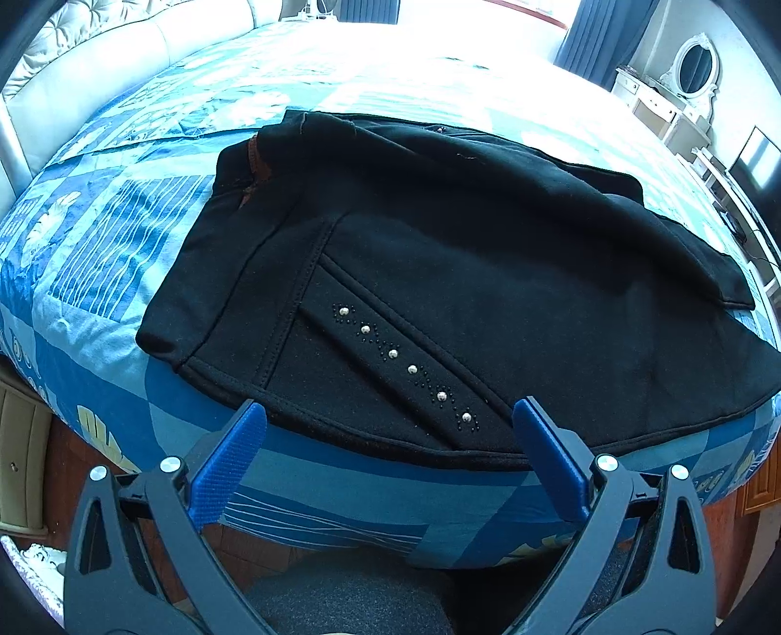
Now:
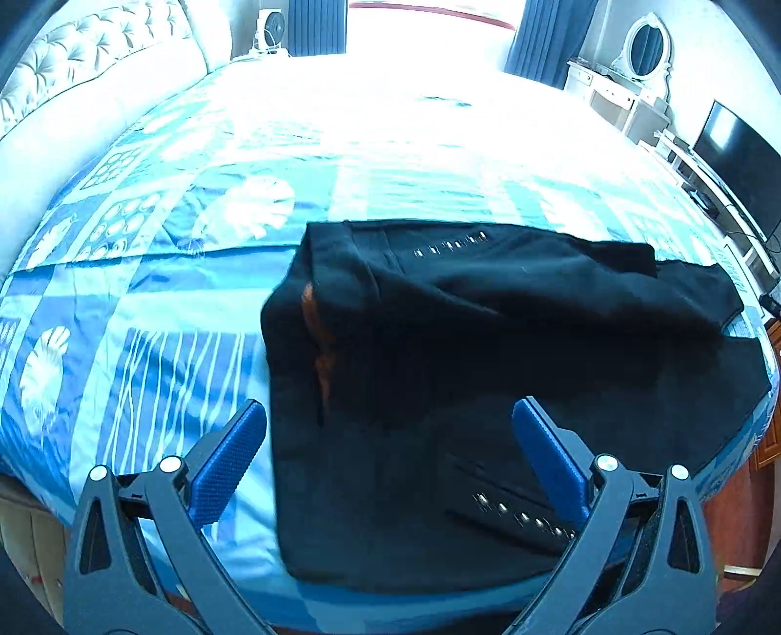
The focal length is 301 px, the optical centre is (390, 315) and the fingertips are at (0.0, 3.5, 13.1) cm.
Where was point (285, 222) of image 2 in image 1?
[273, 116]
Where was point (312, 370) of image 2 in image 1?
[241, 191]
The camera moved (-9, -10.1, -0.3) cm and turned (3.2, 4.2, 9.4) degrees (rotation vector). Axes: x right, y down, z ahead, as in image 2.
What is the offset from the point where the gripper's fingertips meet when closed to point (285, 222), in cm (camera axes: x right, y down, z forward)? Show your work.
Match in image 1: (273, 116)
Lens distortion: too large to triangulate
Depth: about 29.1 cm
Right of the camera: about -11.0 cm
Down from the camera: about -9.8 cm
From the fingertips = (right, down, depth) - fingertips = (-11.0, -9.8, 29.1) - (0.0, 3.5, 13.1) = (-11.0, -13.3, 16.0) cm
Would the fingertips close on that exact spot? no
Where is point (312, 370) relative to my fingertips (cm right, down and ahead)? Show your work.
Match in image 1: (241, 191)
Lens distortion: too large to triangulate
Depth: about 19.6 cm
Right of the camera: about -5.2 cm
Down from the camera: about 3.7 cm
From the fingertips = (right, down, depth) - fingertips = (-5.2, 3.7, 19.6) - (0.0, 3.5, 13.1) = (-5.2, 0.2, 6.5) cm
Would the fingertips close on that exact spot? no
